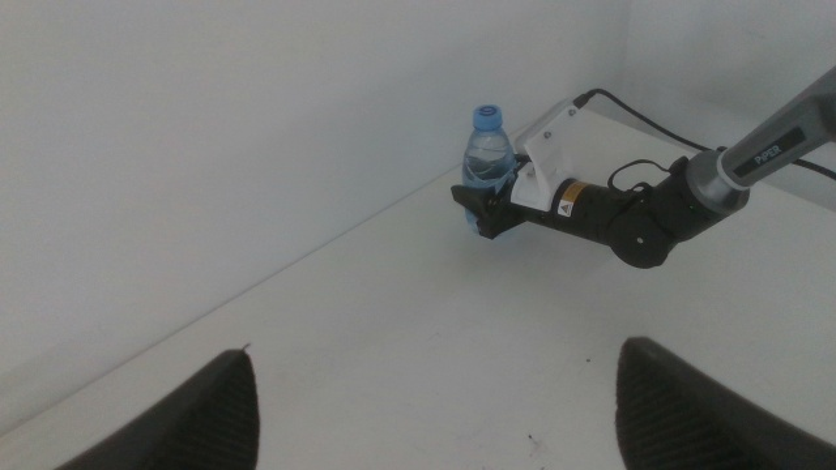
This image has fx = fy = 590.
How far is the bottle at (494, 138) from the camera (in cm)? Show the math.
Actual size ≈ 8.4 cm
Edge pixels: (484, 187), (500, 112)
Size in the image = sqrt((500 - 484)^2 + (187 - 112)^2) = 77 px
Distance from the camera = focal length * actual size / size in the image = 590 * 8.4 / 77 = 64.4 cm
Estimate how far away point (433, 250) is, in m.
0.739
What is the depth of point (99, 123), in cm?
51.7
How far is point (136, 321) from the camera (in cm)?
64.8
